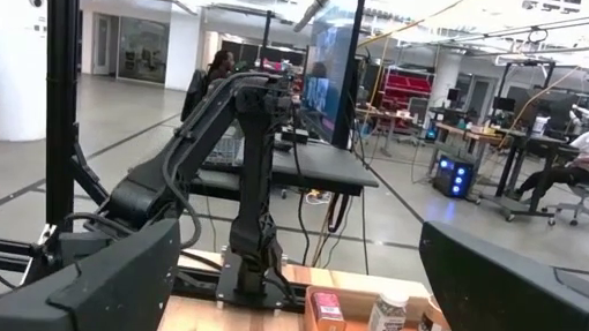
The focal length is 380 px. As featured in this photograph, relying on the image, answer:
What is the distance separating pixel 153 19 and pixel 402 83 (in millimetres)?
3540

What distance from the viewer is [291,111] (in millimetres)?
574

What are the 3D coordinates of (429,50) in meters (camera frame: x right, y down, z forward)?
(1.768, -1.526, 5.116)

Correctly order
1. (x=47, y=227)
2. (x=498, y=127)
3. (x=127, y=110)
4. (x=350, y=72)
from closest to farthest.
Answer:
(x=47, y=227) → (x=350, y=72) → (x=498, y=127) → (x=127, y=110)

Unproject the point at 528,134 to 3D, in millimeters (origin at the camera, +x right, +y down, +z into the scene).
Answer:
(2393, -318, 4021)

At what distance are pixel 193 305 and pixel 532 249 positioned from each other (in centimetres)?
362.0

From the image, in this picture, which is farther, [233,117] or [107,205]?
[233,117]

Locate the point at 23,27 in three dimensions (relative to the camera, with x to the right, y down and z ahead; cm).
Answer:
(-264.6, -135.7, 347.4)

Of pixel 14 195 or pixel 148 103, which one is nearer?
pixel 14 195

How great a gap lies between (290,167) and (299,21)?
14.271 feet

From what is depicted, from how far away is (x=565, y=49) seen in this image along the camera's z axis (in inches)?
183.02

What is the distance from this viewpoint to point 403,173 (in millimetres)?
5322

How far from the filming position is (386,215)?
146.13 inches

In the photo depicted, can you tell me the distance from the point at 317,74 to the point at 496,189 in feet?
13.747

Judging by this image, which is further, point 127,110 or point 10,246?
point 127,110

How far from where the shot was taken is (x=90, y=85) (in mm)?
5146

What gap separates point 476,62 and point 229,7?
334.5cm

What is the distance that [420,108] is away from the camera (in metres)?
5.271

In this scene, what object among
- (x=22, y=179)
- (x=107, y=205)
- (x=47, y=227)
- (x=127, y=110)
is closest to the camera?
(x=107, y=205)

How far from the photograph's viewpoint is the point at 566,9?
4512mm

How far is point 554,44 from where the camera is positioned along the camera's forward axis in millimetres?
4691

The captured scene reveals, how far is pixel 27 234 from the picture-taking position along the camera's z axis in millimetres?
2301

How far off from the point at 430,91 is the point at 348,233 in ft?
9.711
